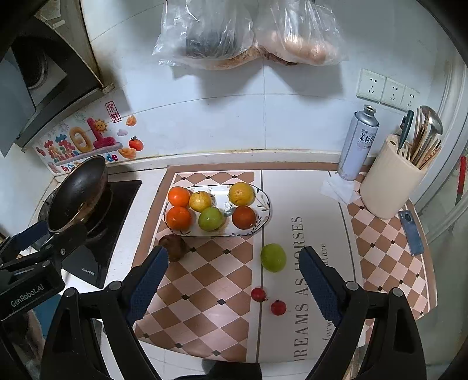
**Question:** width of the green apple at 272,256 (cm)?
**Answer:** 5 cm.

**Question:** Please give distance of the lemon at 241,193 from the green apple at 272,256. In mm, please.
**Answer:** 164 mm.

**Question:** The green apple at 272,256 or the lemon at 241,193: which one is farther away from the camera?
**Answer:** The lemon.

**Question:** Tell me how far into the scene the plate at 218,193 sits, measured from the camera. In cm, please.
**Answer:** 50 cm.

